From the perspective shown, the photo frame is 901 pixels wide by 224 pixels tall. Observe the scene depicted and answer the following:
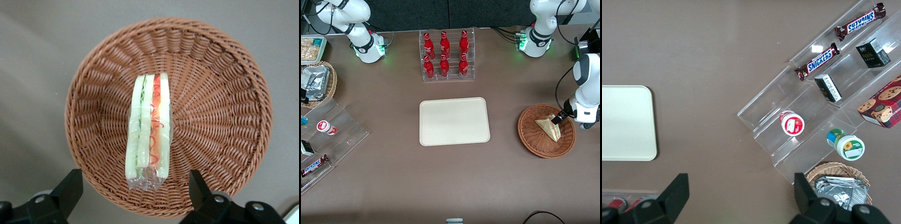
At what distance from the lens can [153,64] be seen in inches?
11.09

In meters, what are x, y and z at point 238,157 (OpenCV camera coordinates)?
(0.135, 0.066, 0.279)

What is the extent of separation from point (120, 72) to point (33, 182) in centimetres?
27.1

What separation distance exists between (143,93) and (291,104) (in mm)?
251

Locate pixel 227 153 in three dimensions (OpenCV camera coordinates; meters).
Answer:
(0.126, 0.064, 0.297)

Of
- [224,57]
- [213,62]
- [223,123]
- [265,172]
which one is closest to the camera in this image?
[224,57]

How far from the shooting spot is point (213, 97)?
0.286m

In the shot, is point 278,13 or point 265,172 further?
point 265,172

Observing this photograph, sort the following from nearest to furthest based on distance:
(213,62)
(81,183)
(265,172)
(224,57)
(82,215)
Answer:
1. (81,183)
2. (224,57)
3. (213,62)
4. (265,172)
5. (82,215)

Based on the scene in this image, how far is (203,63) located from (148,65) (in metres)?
0.085

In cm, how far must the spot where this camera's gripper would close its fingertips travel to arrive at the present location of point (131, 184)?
3.6

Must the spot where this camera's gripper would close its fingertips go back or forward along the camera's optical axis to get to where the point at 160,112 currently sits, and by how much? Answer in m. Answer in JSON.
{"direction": "forward", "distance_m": 0.062}

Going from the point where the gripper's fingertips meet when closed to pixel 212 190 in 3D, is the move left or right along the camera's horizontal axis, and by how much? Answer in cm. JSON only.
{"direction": "right", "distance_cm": 5.2}

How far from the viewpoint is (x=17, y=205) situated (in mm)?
354

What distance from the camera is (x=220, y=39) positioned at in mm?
231

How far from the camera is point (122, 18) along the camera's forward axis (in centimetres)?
28.5

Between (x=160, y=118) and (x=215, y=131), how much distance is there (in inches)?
4.69

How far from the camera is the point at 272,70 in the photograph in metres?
0.293

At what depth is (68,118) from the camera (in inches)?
10.39

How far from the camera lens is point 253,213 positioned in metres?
0.091

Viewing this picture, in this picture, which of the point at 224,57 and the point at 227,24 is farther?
the point at 227,24

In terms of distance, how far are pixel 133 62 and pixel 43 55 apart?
15.3cm

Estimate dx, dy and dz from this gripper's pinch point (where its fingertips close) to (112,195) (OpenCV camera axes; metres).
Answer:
(-0.047, 0.075, 0.118)

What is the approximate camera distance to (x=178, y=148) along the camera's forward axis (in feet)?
1.000

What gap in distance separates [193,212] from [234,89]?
23.3 cm

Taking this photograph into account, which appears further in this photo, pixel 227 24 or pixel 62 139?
pixel 62 139

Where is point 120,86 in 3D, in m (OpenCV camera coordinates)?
(-0.049, -0.045, 0.291)
